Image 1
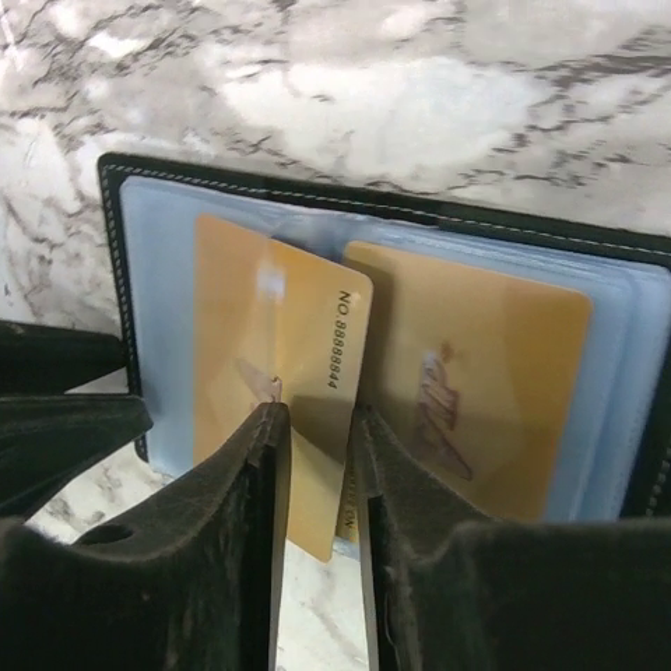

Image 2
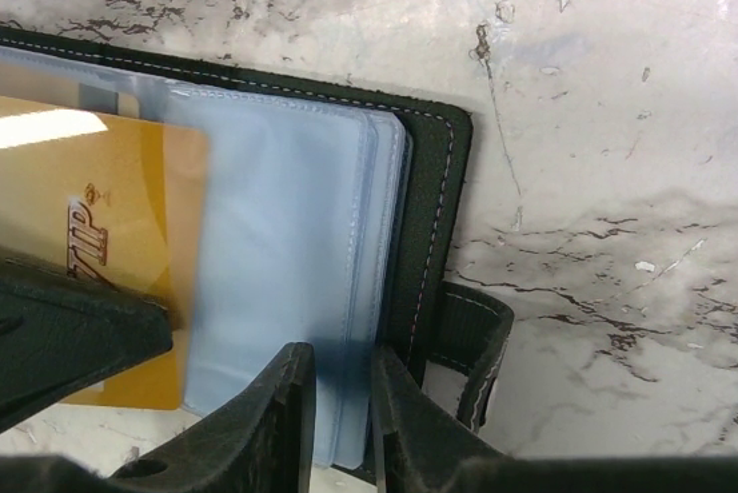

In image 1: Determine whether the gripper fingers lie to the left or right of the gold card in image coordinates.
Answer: left
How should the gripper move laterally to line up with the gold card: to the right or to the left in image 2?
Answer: left
